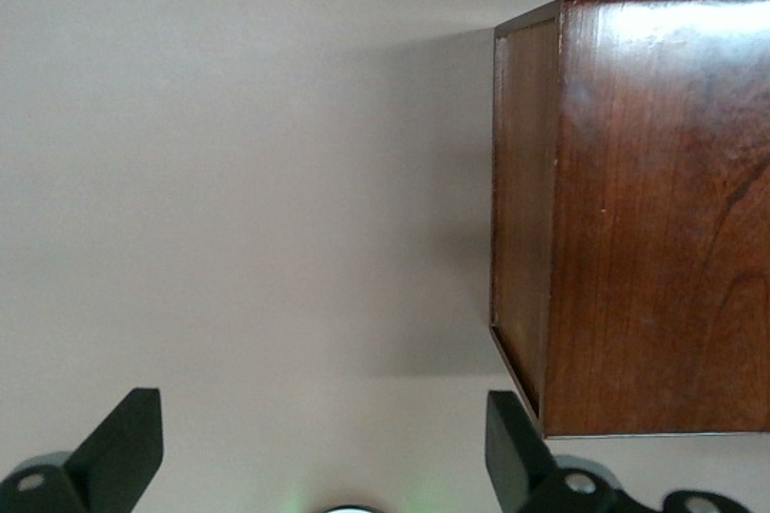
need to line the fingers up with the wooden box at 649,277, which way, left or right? right
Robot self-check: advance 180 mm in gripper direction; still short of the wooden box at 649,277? yes
